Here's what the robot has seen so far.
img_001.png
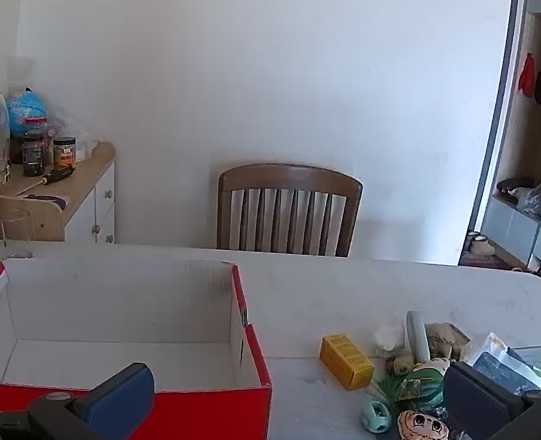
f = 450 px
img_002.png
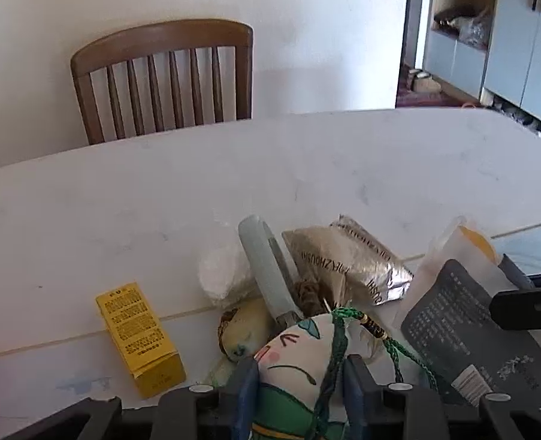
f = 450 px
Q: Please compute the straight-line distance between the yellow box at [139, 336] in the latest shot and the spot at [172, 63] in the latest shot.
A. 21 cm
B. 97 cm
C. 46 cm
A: B
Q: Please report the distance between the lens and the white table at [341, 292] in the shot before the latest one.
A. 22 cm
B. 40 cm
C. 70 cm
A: C
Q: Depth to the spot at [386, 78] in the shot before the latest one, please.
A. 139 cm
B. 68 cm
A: A
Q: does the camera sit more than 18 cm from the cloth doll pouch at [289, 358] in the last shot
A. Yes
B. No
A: B
